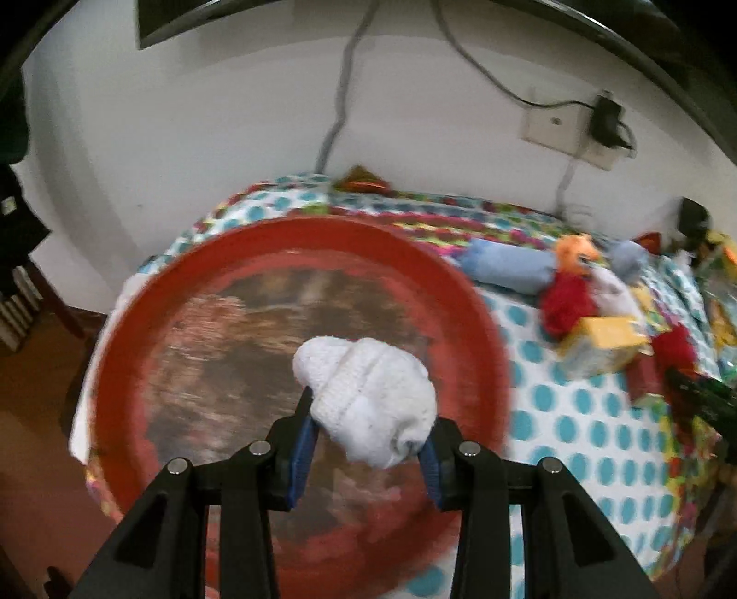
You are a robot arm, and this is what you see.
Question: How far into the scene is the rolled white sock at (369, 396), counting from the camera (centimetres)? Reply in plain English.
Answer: I'd say 9.6 cm.

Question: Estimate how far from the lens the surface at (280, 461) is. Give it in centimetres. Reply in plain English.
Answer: Its depth is about 7.1 cm.

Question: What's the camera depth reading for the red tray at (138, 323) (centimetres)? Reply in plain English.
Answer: It's 21.2 cm away.

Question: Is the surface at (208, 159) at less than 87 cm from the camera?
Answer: yes

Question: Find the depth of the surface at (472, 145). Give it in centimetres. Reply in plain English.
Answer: Approximately 32.1 cm.

